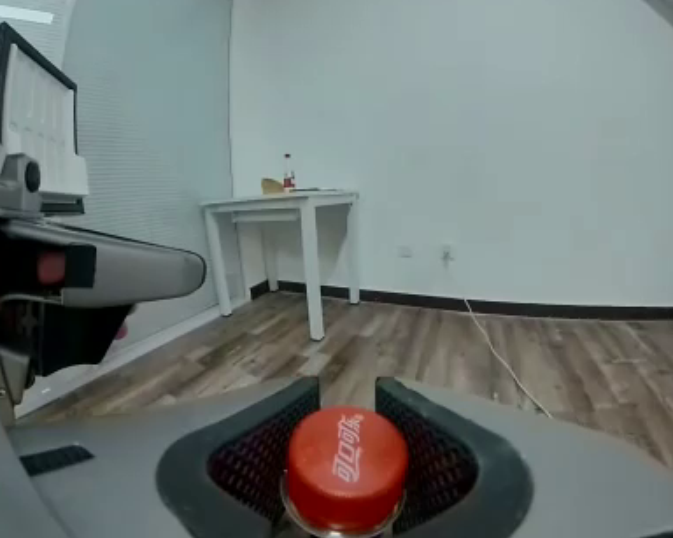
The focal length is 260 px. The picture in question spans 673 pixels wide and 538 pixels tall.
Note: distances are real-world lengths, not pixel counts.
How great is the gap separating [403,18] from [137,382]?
2.43 meters

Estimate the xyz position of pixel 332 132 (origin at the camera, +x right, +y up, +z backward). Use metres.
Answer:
(-0.035, 0.909, -1.621)

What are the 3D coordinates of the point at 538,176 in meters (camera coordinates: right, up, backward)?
(1.099, 0.487, -1.157)

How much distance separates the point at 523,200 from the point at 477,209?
0.26 metres

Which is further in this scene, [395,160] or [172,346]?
[395,160]

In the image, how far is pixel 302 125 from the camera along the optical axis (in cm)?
170.2

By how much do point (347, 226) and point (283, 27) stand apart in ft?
5.38

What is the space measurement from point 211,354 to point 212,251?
2.234 feet

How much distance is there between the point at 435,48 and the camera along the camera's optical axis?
1.18m

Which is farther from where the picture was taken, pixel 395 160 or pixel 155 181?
pixel 395 160

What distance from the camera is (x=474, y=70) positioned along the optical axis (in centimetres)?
113.3

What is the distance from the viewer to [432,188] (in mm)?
1451

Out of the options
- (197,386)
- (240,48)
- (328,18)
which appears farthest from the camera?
(240,48)

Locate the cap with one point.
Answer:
[346,467]

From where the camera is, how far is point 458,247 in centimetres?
148.0

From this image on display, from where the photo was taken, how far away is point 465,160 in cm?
131.7

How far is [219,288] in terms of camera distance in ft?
5.57

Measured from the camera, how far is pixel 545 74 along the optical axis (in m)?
0.96
